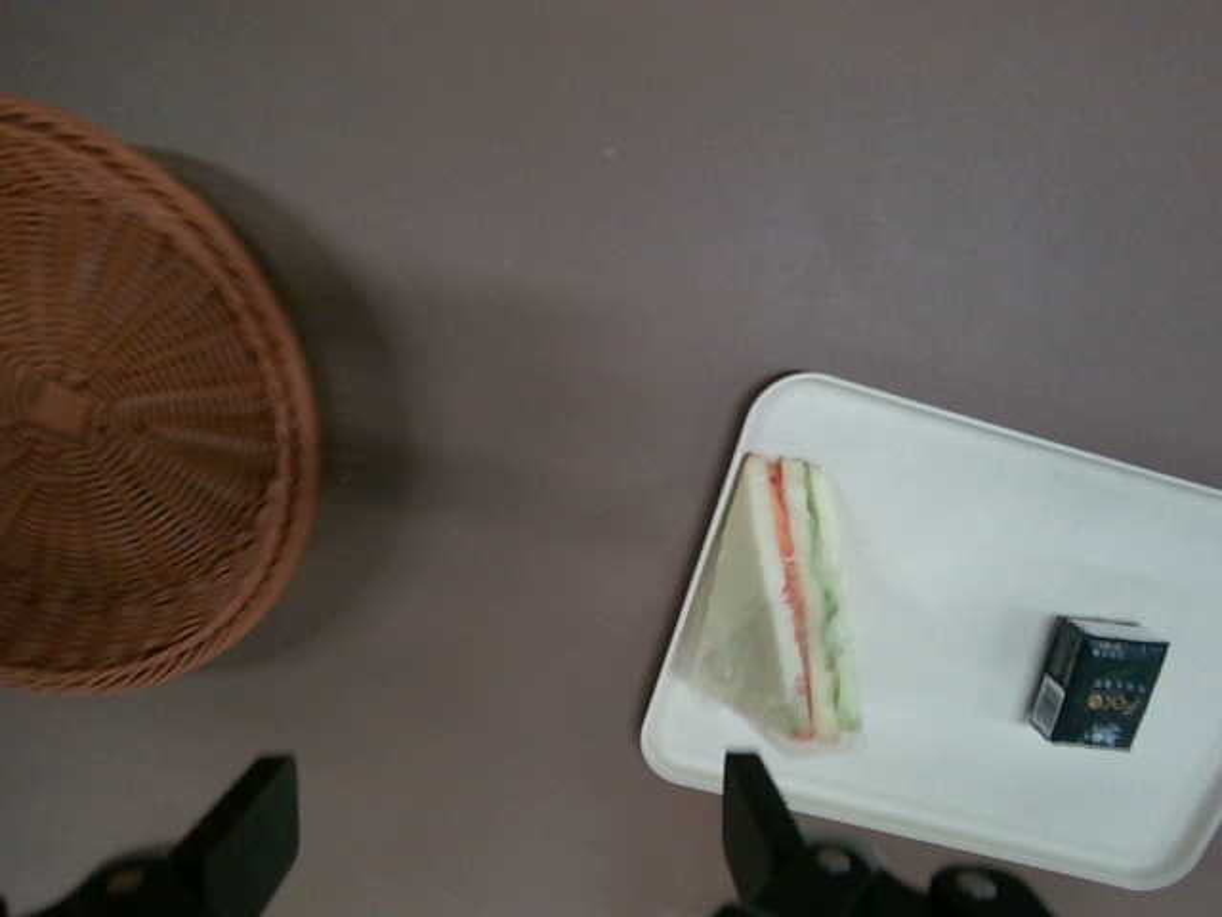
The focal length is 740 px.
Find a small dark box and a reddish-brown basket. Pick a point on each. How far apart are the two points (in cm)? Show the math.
Small dark box: at (1096, 681), depth ≈ 41.4 cm
Reddish-brown basket: at (117, 497), depth ≈ 40.4 cm
Gap in the image plane ≈ 55.4 cm
Depth gap = 41.4 − 40.4 = 1.0 cm
Straight-line distance = √(gap in the image plane² + depth gap²) = √(55.4² + 1.0²) = 55.4 cm
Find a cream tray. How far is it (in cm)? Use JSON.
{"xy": [953, 554], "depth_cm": 42.9}
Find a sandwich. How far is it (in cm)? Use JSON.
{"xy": [781, 633], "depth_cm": 35.5}
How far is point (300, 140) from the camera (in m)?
0.371
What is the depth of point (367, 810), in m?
0.474
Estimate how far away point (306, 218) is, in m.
0.380
